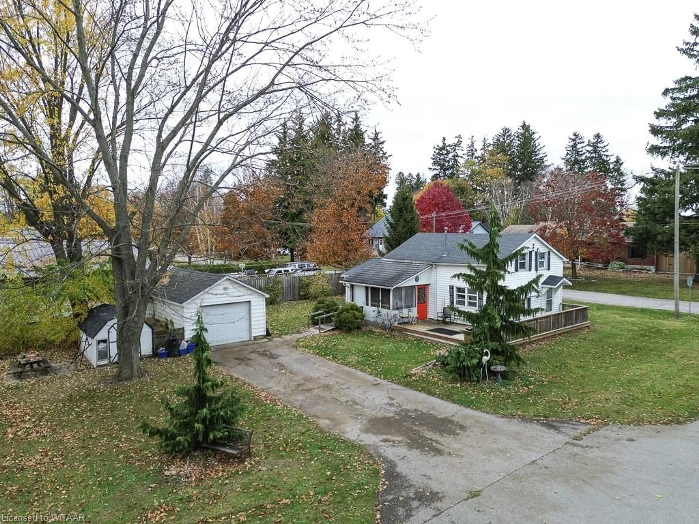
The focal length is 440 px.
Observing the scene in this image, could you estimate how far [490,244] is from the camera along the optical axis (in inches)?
522

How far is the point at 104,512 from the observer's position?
265 inches

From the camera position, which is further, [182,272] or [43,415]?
[182,272]

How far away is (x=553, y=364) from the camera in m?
15.2

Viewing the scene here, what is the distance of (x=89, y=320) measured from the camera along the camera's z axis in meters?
16.4

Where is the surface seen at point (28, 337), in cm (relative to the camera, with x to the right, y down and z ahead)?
(-1213, 286, 1664)

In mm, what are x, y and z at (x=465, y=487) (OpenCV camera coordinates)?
(1968, 3831, 7484)

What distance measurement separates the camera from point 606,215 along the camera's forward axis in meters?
33.8

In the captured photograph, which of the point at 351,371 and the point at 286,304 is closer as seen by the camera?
the point at 351,371

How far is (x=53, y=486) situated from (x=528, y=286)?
40.2 feet

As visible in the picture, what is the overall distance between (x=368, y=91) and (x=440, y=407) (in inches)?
322

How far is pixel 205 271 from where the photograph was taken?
27391 millimetres

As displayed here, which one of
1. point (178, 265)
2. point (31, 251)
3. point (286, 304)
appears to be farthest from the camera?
point (178, 265)

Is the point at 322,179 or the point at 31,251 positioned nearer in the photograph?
the point at 322,179

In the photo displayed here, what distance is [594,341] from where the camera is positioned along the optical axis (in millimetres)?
18328

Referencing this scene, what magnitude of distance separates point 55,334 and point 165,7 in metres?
12.4

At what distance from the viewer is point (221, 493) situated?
722 cm

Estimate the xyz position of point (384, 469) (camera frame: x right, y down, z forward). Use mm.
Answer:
(642, 3842, 8156)

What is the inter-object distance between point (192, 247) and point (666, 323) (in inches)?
1192

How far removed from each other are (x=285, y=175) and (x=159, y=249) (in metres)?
3.89

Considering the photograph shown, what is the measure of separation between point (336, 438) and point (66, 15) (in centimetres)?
1240

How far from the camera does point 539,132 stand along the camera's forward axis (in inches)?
2525

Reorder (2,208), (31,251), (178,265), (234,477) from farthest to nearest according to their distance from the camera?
1. (178,265)
2. (31,251)
3. (2,208)
4. (234,477)
